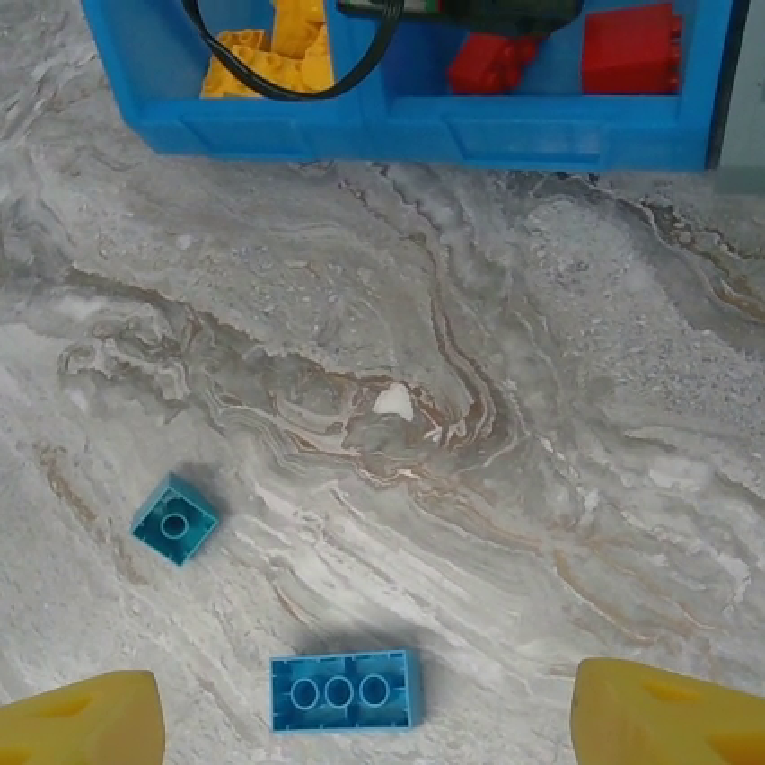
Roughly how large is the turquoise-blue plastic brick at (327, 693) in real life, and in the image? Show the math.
Real size ≈ 6.7 cm
Opposite edges: (271, 697), (421, 688)
Size in the image = sqrt((421 - 271)^2 + (697 - 688)^2) = 150 px
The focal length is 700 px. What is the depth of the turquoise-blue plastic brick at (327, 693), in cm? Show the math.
Distance from the camera = focal length * real size / size in the image = 700 * 6.7 / 150 = 31.3 cm
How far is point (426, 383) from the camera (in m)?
0.347
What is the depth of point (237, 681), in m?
0.338
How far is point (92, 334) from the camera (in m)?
0.435
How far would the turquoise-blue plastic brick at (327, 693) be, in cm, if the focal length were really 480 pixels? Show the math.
Distance from the camera = focal length * real size / size in the image = 480 * 6.7 / 150 = 21.4 cm
